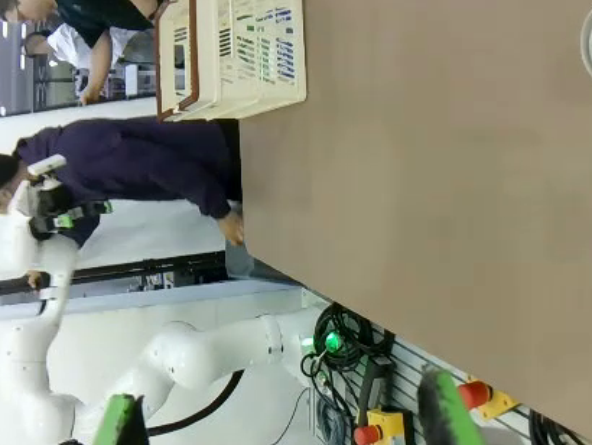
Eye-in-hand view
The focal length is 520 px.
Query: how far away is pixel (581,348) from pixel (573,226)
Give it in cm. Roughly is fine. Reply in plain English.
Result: I'd say 11 centimeters.
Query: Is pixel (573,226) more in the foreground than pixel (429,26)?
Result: Yes.
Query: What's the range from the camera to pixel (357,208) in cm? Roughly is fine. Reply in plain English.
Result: Maybe 79 centimeters.
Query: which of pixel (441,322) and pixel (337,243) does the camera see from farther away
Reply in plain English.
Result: It would be pixel (337,243).
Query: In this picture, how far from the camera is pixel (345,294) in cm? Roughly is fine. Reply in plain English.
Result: Pixel (345,294) sits about 84 centimeters away.
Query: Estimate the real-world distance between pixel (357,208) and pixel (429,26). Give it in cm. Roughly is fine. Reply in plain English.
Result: About 30 centimeters.
